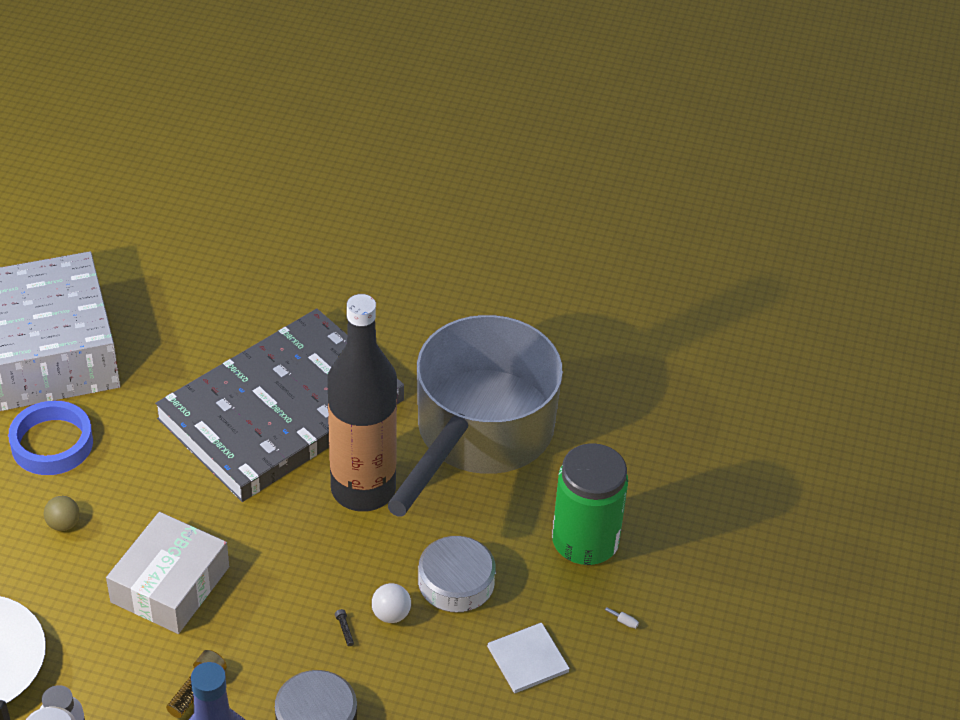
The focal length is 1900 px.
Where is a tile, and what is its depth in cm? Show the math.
Pixel: (528, 657)
Edges: (500, 668), (555, 646)
Size in the image = √((555 - 500)² + (668 - 646)²) = 59 px
Real size ≈ 6.6 cm
Depth = focal length · real size / size in the image = 1900 · 6.6 / 59 = 212.5 cm
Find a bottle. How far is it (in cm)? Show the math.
Pixel: (362, 415)
Edges: (328, 403), (396, 403)
Size in the image = 396 - 328 = 68 px
Real size ≈ 7.4 cm
Depth = focal length · real size / size in the image = 1900 · 7.4 / 68 = 206.8 cm
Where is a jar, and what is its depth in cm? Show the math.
Pixel: (590, 504)
Edges: (556, 500), (624, 507)
Size in the image = √((624 - 556)² + (507 - 500)²) = 68 px
Real size ≈ 7.4 cm
Depth = focal length · real size / size in the image = 1900 · 7.4 / 68 = 206.8 cm
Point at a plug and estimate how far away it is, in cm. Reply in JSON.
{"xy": [624, 618], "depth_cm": 208.4}
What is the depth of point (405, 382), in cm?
232.3
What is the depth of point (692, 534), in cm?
218.0
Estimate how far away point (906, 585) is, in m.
2.142
